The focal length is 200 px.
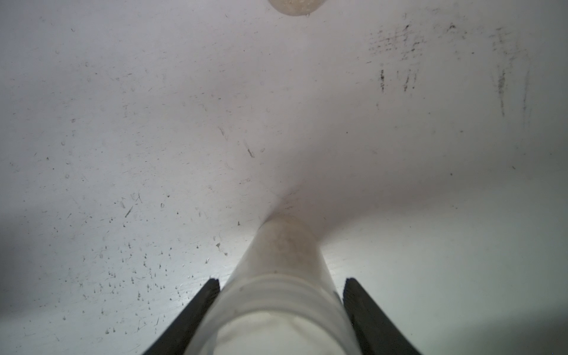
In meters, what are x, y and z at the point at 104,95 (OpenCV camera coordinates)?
(-0.164, -0.068, 0.183)

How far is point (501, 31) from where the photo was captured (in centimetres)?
16.5

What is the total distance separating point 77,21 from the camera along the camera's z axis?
18.6 cm

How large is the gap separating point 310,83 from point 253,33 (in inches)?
2.61

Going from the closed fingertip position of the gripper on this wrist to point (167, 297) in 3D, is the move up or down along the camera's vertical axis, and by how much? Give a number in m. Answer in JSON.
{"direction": "down", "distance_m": 0.052}

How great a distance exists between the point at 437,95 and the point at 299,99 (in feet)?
0.382

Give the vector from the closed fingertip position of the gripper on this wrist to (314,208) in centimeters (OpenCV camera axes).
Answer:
(2.7, -2.4, 7.7)

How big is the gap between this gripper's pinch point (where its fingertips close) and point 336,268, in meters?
0.091

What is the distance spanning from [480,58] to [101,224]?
0.358 metres

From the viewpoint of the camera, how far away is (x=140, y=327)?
17.9cm

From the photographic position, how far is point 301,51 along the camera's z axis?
0.174 meters

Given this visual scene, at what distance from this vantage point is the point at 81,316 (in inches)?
7.16

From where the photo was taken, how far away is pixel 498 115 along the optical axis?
0.539 ft

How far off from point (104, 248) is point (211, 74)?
17.7cm

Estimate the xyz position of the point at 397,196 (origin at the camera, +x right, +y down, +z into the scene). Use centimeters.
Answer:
(9.7, 1.7, 16.8)

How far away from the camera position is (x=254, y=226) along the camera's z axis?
17.4cm

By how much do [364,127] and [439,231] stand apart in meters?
0.102

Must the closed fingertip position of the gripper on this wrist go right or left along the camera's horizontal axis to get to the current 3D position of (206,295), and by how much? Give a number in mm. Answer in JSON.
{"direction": "left", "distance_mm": 32}

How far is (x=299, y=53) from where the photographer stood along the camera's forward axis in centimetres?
17.4

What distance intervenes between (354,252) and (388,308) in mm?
52

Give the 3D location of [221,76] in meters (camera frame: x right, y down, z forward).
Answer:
(-0.054, -0.082, 0.178)

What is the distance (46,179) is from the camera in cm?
18.5
